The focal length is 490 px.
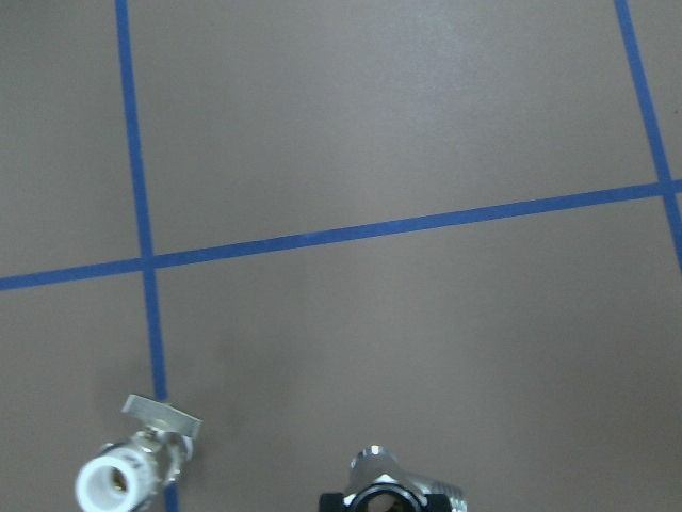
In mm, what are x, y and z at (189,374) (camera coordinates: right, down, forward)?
(-113, 89, 364)

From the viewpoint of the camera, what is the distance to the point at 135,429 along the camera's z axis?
36.1 centimetres

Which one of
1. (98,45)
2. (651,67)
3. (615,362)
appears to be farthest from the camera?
(98,45)

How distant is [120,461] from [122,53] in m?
0.312

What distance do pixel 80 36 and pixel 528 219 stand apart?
388 millimetres

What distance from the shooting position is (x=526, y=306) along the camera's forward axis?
358 millimetres

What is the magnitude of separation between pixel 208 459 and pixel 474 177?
0.286 meters

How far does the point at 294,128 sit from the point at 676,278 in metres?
0.304

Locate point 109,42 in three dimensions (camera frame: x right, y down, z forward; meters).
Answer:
(-0.191, -0.174, 0.403)

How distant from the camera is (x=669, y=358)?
0.348 meters

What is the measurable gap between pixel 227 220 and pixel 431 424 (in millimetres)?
213

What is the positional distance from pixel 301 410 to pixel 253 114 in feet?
0.751

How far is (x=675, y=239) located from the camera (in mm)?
359

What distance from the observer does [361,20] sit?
1.294ft

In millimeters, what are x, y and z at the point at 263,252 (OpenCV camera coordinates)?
(-59, -1, 373)

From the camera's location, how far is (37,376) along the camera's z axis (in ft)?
1.212

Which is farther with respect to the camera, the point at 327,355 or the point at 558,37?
the point at 558,37

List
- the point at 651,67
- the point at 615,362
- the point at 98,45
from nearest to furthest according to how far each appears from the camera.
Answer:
the point at 615,362, the point at 651,67, the point at 98,45

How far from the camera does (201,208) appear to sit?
0.380m

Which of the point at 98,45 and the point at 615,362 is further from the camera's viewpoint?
the point at 98,45

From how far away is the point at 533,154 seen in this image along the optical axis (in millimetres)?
373

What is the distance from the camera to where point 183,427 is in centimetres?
31.3

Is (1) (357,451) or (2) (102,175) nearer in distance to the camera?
(1) (357,451)
